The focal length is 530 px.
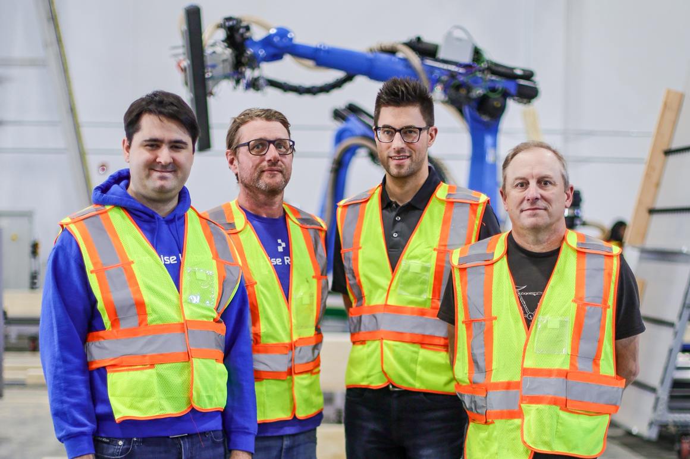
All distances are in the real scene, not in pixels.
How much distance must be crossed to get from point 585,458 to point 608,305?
50 cm

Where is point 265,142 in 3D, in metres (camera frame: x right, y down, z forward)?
(-0.33, -0.36, 2.19)

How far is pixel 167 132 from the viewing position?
5.44 feet

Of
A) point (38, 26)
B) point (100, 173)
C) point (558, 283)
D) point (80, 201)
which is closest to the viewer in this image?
point (558, 283)

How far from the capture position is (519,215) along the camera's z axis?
1.83m

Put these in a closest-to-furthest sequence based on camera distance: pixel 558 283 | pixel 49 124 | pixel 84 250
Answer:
pixel 84 250 → pixel 558 283 → pixel 49 124

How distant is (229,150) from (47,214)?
8.49 m

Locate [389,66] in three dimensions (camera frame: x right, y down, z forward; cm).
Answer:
(40, -145, 472)

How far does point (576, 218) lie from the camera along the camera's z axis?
4605 millimetres

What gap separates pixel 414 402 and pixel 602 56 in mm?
11941

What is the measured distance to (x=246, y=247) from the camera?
2.16 meters

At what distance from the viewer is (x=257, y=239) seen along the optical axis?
218cm

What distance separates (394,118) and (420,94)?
151mm

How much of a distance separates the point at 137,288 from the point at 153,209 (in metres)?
0.29

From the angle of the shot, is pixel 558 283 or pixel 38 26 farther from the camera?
pixel 38 26

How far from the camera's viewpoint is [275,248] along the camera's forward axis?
7.27 feet

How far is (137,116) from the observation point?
165cm

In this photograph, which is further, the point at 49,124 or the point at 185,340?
the point at 49,124

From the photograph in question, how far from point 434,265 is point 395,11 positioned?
1032 centimetres

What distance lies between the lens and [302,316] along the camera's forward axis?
2.18 metres

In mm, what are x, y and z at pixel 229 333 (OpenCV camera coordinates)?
(-389, 351, 1788)

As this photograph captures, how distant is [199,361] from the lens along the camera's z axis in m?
1.60

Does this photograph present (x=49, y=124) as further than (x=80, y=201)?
Yes
